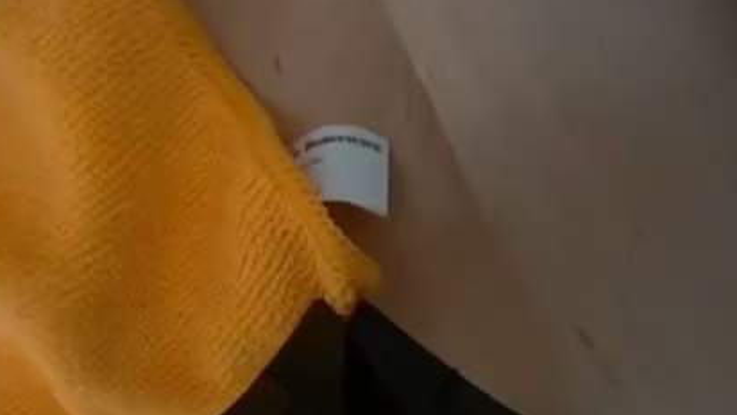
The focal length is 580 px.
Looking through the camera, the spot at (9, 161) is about 11.6 cm away.
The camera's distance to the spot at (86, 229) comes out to 11.0 cm.
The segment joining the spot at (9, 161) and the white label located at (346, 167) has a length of 7.2 cm.
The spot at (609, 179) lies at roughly 11.2 cm from the camera.
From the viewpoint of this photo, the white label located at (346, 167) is 11.2 cm away.
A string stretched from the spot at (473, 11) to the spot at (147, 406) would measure 10.1 cm.
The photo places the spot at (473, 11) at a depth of 11.6 cm.
